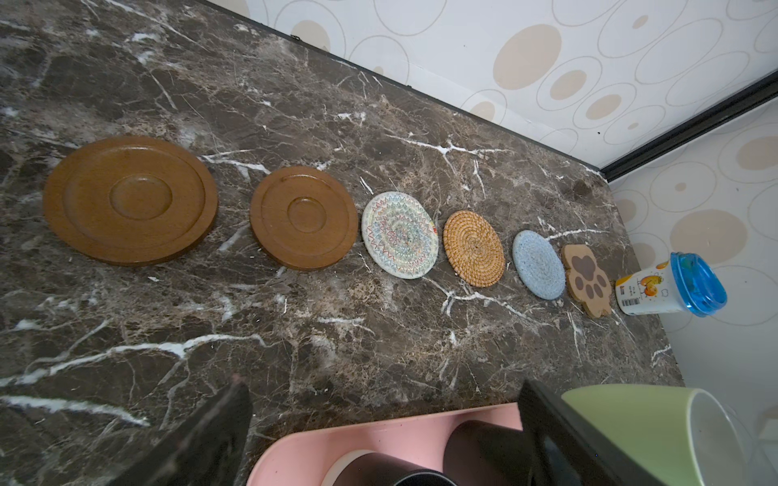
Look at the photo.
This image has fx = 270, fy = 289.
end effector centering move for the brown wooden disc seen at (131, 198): 8.2 in to the left; 0.7 in up
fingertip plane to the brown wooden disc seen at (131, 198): 6.2 in
